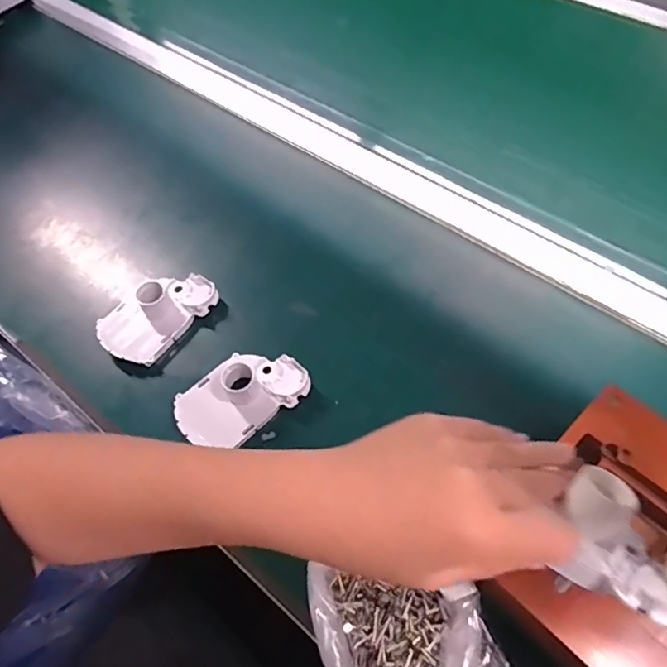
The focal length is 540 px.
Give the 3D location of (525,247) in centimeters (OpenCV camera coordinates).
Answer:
(18.6, -8.3, 52.5)

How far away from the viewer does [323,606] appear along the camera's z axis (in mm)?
331

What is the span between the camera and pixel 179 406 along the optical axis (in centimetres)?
43.6

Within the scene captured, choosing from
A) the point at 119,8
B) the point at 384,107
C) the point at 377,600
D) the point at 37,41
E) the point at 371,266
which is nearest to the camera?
the point at 377,600

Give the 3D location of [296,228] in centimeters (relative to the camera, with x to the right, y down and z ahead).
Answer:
(-3.6, -10.1, 52.3)

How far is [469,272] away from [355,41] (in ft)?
3.715

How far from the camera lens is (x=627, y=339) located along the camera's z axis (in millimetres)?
460

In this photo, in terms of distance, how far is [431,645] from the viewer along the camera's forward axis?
32.2cm

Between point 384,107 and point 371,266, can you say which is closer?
point 371,266

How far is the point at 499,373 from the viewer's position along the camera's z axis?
1.459 feet

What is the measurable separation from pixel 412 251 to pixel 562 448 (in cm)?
27.2

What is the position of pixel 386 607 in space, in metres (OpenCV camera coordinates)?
(0.033, 0.172, 0.339)

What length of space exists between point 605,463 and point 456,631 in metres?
0.138

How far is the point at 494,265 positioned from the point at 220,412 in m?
0.286

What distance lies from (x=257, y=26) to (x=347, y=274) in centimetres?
119.5

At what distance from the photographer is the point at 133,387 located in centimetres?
45.8

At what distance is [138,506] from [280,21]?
4.673 feet

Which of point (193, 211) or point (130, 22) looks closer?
point (193, 211)

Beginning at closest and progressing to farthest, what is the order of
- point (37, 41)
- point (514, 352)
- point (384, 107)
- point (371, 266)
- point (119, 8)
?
1. point (514, 352)
2. point (371, 266)
3. point (37, 41)
4. point (119, 8)
5. point (384, 107)

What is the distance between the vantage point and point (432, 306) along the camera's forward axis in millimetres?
482

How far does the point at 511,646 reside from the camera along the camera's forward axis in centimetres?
33.4

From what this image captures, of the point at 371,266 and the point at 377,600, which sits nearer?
the point at 377,600

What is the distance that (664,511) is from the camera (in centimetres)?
32.5
